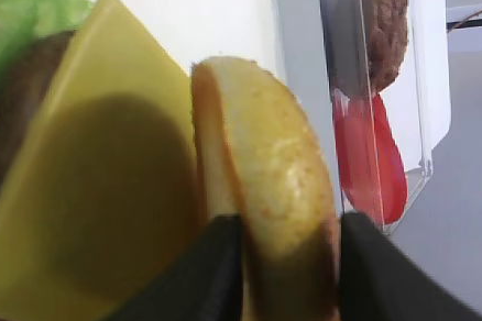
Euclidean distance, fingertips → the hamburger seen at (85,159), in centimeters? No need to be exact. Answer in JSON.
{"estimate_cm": 6}
